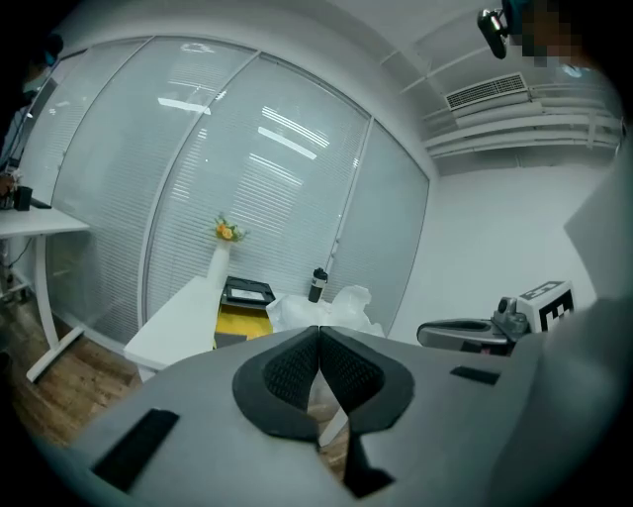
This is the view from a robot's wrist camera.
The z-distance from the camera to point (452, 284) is 112.8 centimeters.
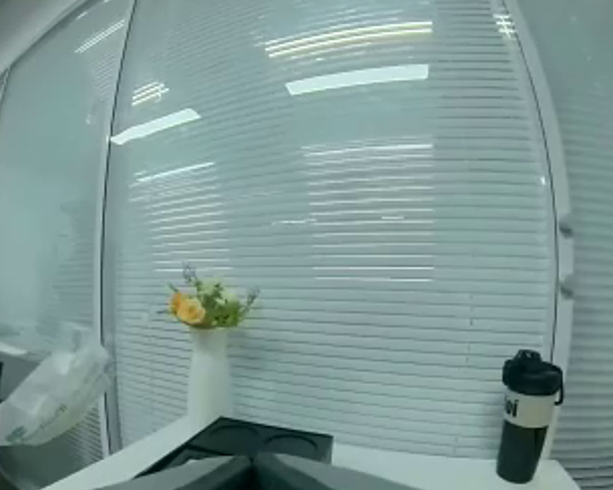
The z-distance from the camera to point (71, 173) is 86.2 centimeters.
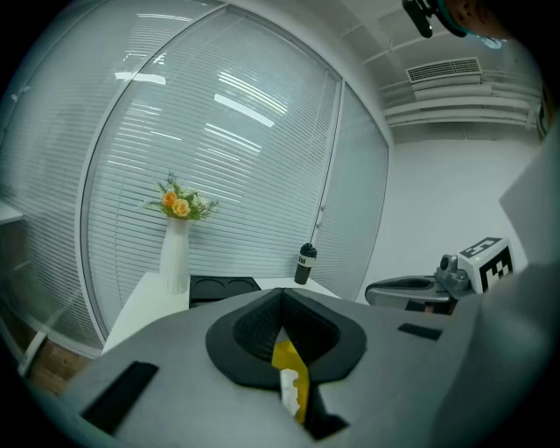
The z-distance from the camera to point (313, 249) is 63.5 centimeters.
